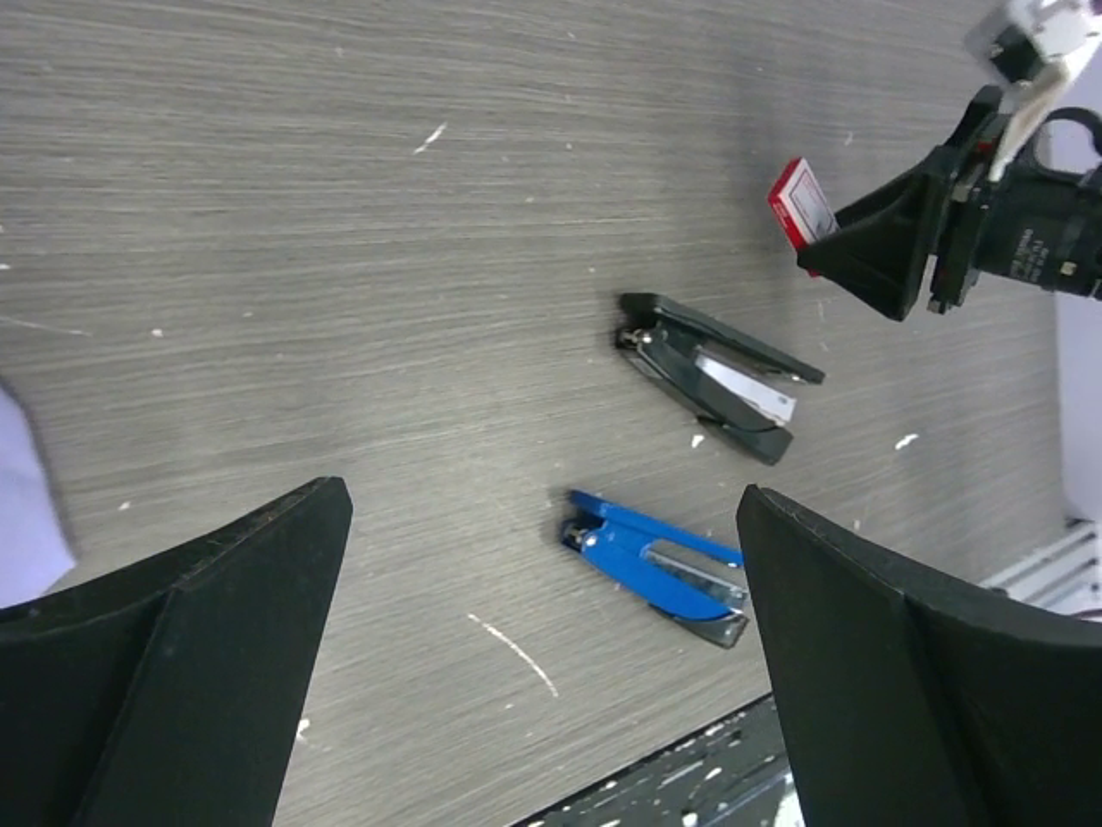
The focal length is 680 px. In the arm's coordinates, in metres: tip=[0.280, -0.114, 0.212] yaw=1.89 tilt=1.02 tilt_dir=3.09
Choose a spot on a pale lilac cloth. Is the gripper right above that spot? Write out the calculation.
Pale lilac cloth: at (37, 559)
Going straight down, the gripper lands at: (329, 460)
Offset right in the picture ~ -0.110 m
Offset up in the picture ~ -0.036 m
Picture right, in the arm's axes = (cos(yaw), sin(yaw)) = (cos(1.89), sin(1.89)) = (-0.314, 0.949)
Picture up, in the arm's axes = (-sin(yaw), cos(yaw)) = (-0.949, -0.314)
Move = offset right * picture right + offset up * picture up = -0.110 * (-0.314, 0.949) + (-0.036) * (-0.949, -0.314) = (0.069, -0.093) m
Target = tip + move = (0.280, -0.114) + (0.069, -0.093) = (0.349, -0.207) m
Distance to move = sqrt(0.069**2 + (-0.093)**2) = 0.116 m
Lined up (within 0.02 m)? 0.116 >= 0.02, so no
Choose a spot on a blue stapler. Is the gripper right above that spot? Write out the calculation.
Blue stapler: at (606, 533)
Going straight down, the gripper lands at: (329, 460)
Offset right in the picture ~ 0.145 m
Offset up in the picture ~ -0.039 m
Picture right, in the arm's axes = (cos(yaw), sin(yaw)) = (cos(1.89), sin(1.89)) = (-0.314, 0.949)
Picture up, in the arm's axes = (-sin(yaw), cos(yaw)) = (-0.949, -0.314)
Move = offset right * picture right + offset up * picture up = 0.145 * (-0.314, 0.949) + (-0.039) * (-0.949, -0.314) = (-0.009, 0.150) m
Target = tip + move = (0.280, -0.114) + (-0.009, 0.150) = (0.271, 0.036) m
Distance to move = sqrt((-0.009)**2 + 0.150**2) = 0.150 m
Lined up (within 0.02 m)? 0.150 >= 0.02, so no
